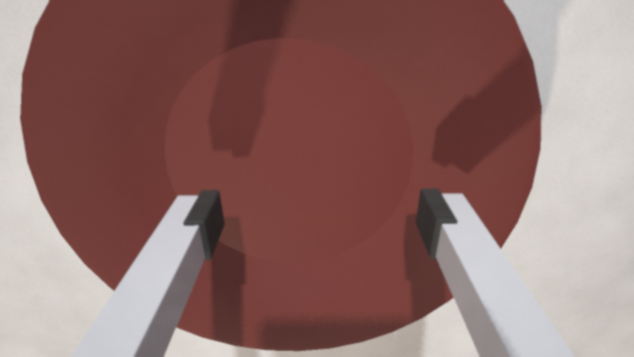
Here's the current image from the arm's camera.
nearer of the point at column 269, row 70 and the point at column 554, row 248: The point at column 269, row 70
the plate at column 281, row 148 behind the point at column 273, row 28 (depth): 2.2 centimeters
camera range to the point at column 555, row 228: 16.4 centimeters
